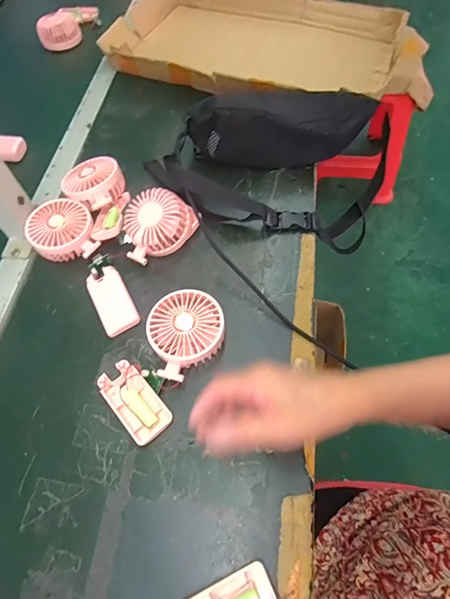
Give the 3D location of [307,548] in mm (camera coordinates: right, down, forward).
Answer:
(76, 230, 344)

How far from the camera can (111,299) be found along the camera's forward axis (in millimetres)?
481

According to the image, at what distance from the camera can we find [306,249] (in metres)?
0.510

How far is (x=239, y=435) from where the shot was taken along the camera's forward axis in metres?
0.293

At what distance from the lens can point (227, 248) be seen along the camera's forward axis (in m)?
0.524

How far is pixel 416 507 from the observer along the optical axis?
40.9 centimetres

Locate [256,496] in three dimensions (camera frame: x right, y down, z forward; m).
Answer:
(0.031, 0.196, 0.369)

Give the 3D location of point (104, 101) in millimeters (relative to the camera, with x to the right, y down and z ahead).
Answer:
(-231, -380, 713)

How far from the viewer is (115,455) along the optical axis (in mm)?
400

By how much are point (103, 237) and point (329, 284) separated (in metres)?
0.993

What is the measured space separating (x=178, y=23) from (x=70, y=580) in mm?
1004

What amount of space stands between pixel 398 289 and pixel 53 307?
1.199m

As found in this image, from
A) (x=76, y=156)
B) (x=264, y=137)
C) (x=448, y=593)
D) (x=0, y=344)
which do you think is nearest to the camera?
(x=448, y=593)

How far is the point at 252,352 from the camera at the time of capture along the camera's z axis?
1.462 ft

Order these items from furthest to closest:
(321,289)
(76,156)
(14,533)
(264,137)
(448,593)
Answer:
(321,289)
(76,156)
(264,137)
(14,533)
(448,593)

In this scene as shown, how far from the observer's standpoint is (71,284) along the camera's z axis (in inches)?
20.19

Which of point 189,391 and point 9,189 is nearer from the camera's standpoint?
point 189,391

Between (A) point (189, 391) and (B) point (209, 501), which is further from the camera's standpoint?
(A) point (189, 391)

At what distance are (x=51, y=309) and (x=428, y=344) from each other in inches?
47.09

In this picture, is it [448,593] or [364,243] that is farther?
[364,243]

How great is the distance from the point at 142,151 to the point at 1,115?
0.772m

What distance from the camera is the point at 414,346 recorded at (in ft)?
4.111

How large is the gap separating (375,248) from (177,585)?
131.4 centimetres
